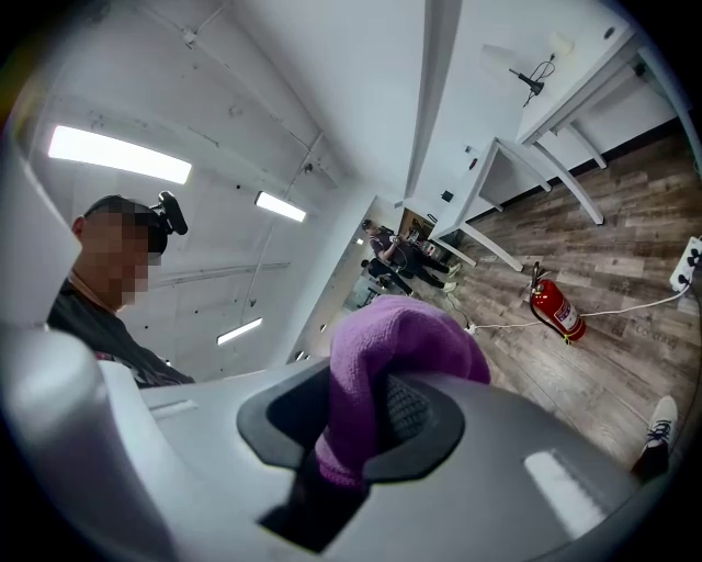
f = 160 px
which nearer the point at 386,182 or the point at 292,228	point at 386,182
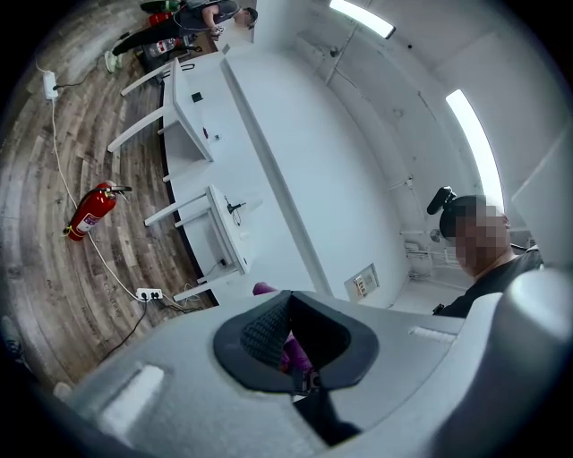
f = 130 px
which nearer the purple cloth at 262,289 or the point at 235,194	purple cloth at 262,289
